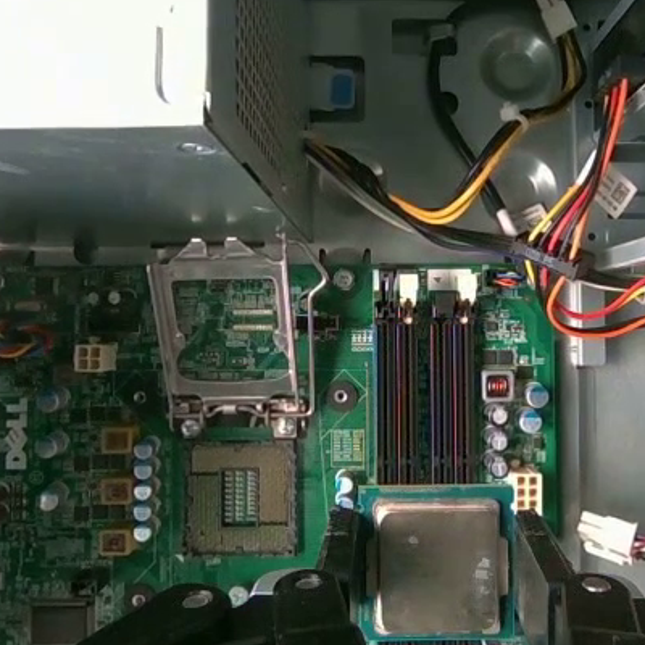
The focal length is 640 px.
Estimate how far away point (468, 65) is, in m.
0.25
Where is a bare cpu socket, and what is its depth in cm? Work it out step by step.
Location: (236, 487)
Opposite edges: (241, 442), (241, 553)
Size in the image = 553 - 442 = 111 px
True size: about 4.1 cm
Distance from the camera = focal length * true size / size in the image = 640 * 4.1 / 111 = 23.6 cm
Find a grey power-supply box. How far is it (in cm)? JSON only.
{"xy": [36, 12], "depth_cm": 10.0}
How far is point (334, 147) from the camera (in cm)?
22.8
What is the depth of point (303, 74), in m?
0.23
